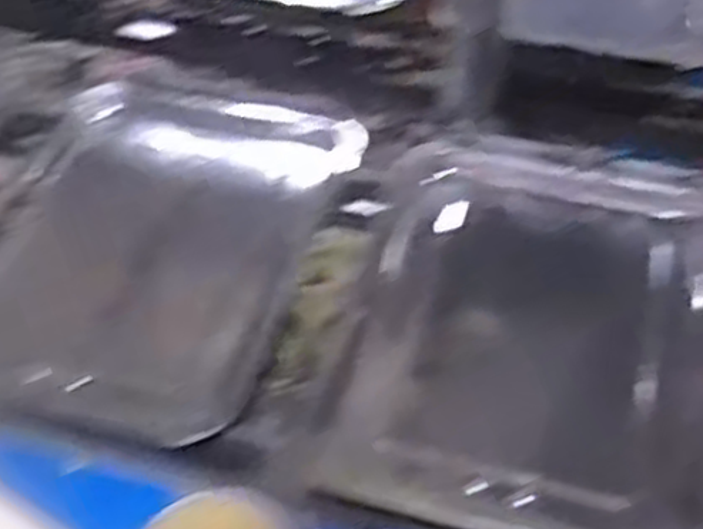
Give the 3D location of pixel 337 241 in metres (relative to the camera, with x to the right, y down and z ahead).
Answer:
(-0.012, -0.019, 0.871)

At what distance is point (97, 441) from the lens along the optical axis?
70.9 centimetres

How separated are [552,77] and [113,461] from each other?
569mm

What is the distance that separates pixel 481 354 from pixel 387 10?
1.476 feet

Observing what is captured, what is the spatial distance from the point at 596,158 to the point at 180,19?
47.4 centimetres

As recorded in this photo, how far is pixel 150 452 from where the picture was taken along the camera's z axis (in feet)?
2.30

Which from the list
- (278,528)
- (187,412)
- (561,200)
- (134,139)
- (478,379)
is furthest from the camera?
(478,379)

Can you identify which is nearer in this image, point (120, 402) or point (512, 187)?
point (120, 402)

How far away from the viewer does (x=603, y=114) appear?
3.331 ft

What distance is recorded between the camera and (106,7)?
1.07 metres

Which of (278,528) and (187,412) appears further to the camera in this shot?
(187,412)

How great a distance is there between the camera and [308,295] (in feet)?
2.88

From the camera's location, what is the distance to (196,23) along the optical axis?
1.08m

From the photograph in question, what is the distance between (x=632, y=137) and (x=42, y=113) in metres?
0.57

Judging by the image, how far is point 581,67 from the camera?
3.278 ft

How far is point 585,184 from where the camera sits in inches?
33.01

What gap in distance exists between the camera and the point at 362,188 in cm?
85.6

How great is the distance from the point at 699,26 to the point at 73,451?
2.492 ft

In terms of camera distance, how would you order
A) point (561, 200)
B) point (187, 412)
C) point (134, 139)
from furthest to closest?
point (134, 139) > point (561, 200) > point (187, 412)

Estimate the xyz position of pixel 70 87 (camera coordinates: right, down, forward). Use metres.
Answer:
(-0.261, -0.165, 0.959)

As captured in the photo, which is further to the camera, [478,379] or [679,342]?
[478,379]

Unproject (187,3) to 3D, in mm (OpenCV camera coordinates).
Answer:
(-172, -274, 1084)

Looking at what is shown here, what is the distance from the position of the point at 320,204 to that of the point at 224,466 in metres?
0.26
